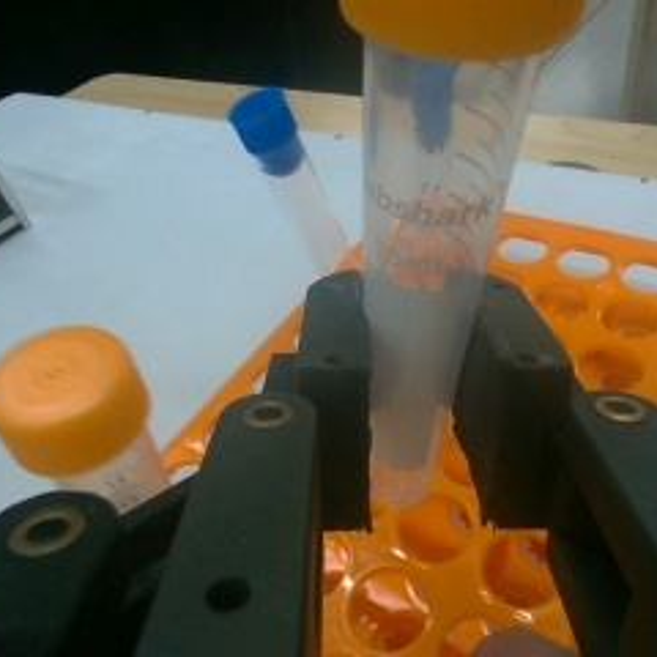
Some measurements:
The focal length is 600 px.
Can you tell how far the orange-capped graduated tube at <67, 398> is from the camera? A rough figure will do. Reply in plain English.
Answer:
Around 8 cm.
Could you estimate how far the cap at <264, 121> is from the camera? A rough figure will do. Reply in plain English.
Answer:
Close to 15 cm.
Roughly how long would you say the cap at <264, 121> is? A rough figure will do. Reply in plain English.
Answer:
Best guess, 2 cm.
